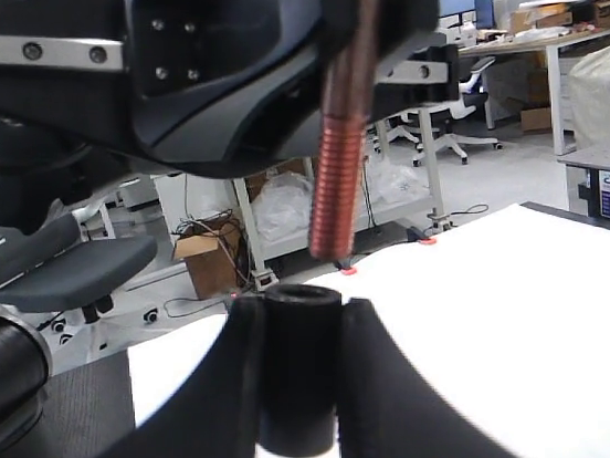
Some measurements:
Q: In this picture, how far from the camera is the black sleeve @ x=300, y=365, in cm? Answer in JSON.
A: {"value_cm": 10.4}
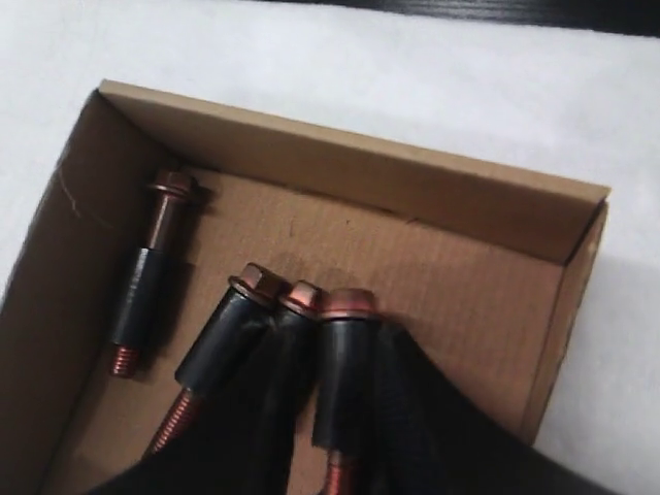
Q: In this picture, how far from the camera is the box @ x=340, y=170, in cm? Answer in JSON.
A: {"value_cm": 15.4}
